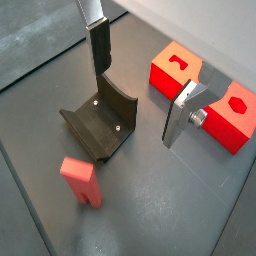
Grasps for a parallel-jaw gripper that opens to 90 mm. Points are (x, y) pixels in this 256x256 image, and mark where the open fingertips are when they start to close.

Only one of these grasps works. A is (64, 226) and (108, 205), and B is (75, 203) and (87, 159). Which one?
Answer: B

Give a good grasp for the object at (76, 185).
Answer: [[70, 204], [92, 159]]

